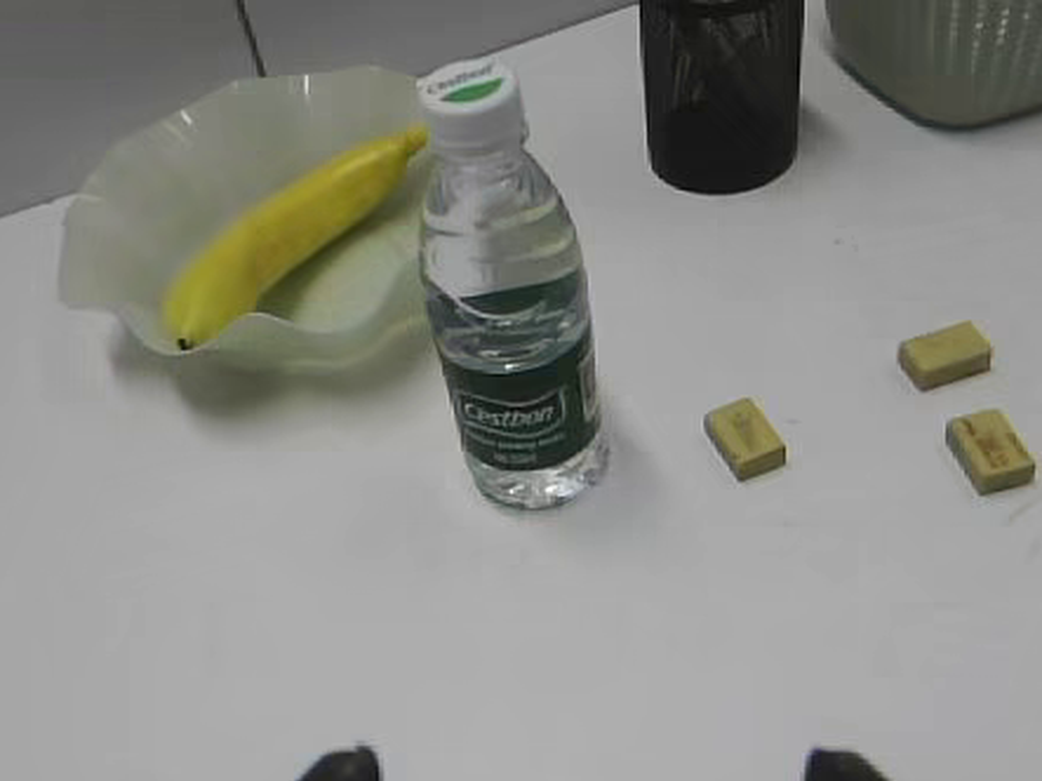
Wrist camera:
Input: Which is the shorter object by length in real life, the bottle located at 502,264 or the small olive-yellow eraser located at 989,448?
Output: the small olive-yellow eraser
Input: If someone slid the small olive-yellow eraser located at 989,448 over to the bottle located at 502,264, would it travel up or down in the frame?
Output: up
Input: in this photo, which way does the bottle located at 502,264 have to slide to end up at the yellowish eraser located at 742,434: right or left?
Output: right
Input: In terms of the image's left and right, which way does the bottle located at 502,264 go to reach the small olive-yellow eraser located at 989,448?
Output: right
